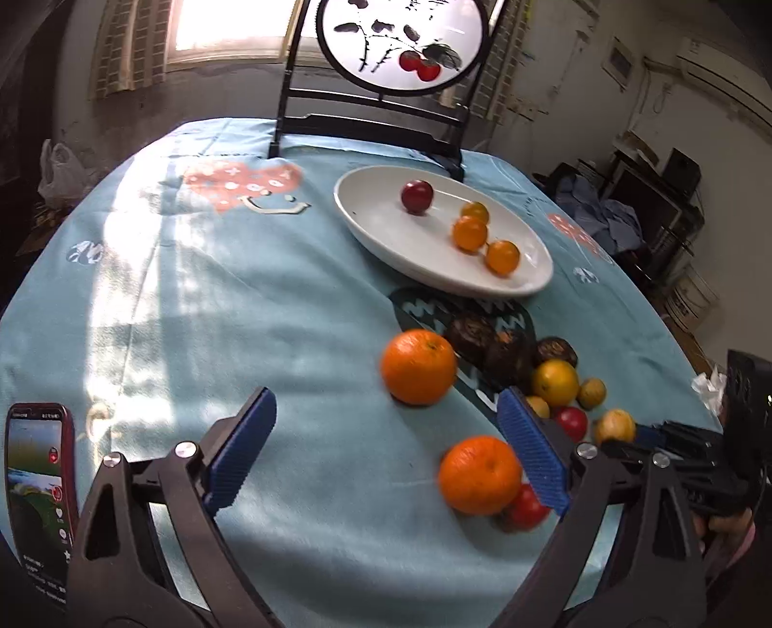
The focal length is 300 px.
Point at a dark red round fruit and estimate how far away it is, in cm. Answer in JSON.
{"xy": [416, 192], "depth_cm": 32.7}
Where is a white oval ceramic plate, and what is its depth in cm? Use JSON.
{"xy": [416, 245], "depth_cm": 29.8}
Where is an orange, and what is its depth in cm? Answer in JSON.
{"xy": [481, 474], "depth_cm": 12.1}
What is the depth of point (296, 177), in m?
0.348
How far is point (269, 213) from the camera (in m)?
0.276
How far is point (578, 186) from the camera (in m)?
1.030
